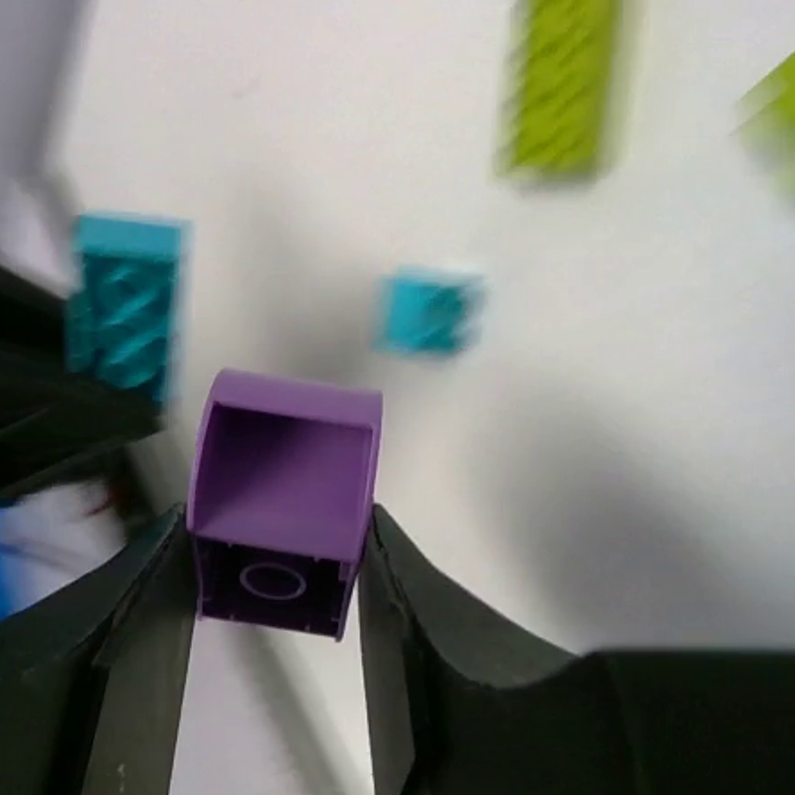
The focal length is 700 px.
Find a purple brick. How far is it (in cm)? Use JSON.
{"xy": [283, 473], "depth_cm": 13.4}
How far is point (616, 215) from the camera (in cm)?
24.0
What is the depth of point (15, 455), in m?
0.239
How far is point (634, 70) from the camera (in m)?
0.232
